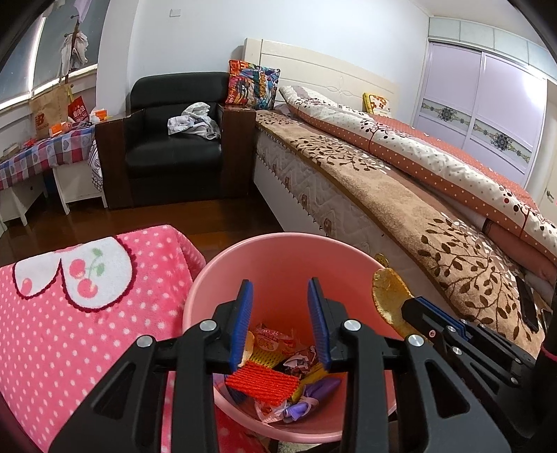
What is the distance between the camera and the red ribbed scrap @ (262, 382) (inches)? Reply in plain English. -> Looks like 9.5 inches.
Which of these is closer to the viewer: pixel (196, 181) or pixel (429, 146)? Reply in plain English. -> Pixel (429, 146).
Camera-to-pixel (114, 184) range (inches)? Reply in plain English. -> Maybe 36.9 inches.
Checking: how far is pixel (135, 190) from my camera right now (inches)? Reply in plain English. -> Depth: 39.9 inches.
